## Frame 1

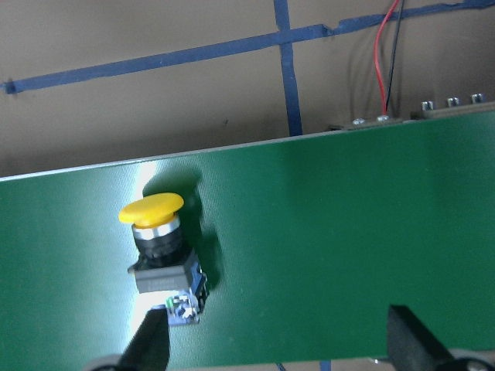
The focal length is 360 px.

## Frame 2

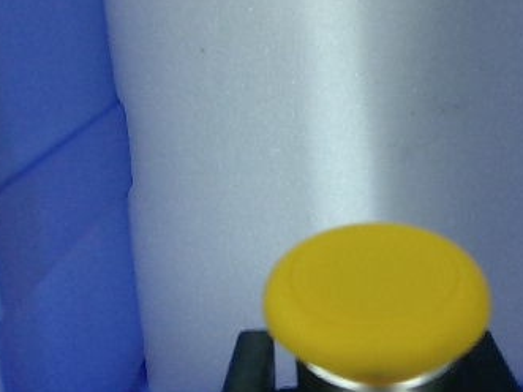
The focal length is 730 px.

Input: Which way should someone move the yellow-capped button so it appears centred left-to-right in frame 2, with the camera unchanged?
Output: Left.
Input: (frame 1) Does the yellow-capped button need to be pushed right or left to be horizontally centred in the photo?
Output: Right.
